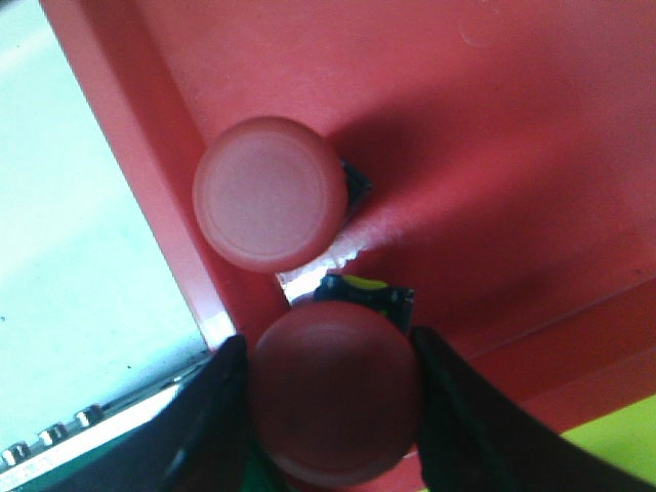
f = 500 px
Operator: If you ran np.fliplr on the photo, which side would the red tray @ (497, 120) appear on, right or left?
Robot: left
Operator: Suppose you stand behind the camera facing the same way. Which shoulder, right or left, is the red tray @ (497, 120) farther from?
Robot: left
